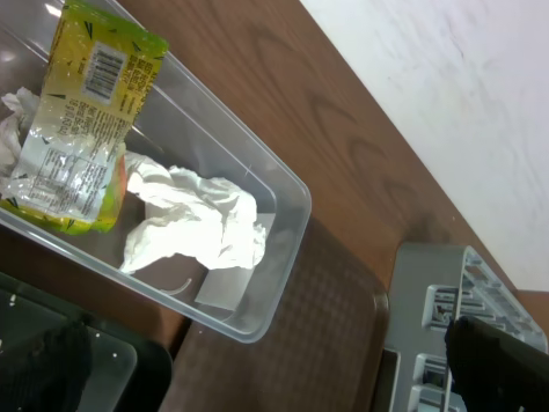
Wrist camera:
I need the approach-axis distance from the fingertips to the tissue at (200, 226).
A. 7.0 in B. 14.8 in
A
lateral offset of the tissue at (200, 226) from the gripper fingers?
A. left 1.9 in B. right 1.9 in
A
